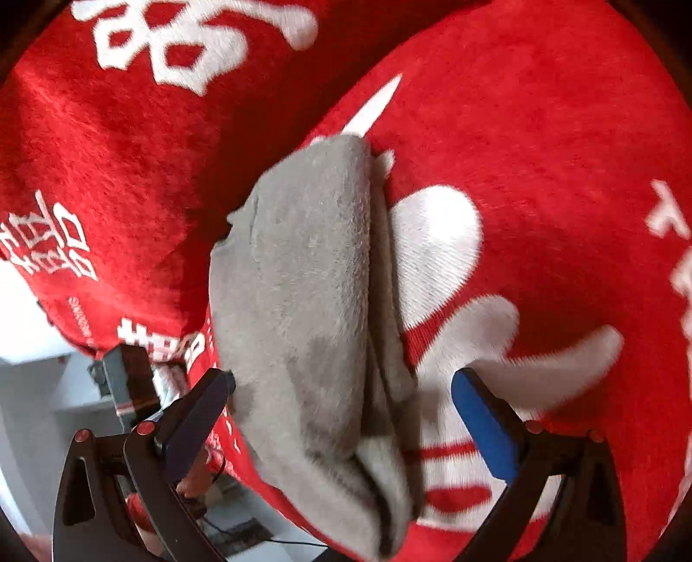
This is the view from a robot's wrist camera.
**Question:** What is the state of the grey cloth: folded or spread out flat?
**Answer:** The grey cloth is folded.

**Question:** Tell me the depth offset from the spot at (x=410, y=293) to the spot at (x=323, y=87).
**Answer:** Approx. 28mm

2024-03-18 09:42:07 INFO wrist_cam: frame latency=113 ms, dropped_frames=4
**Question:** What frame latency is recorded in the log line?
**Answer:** 113 ms

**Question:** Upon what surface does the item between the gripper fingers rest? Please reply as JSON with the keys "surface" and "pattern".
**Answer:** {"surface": "red fabric", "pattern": "white designs"}

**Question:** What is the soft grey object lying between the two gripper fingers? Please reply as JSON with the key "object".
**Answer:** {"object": "cloth"}

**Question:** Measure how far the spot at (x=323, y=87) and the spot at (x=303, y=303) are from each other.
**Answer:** Approx. 165mm

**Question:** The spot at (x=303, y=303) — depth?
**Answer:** Approx. 134mm

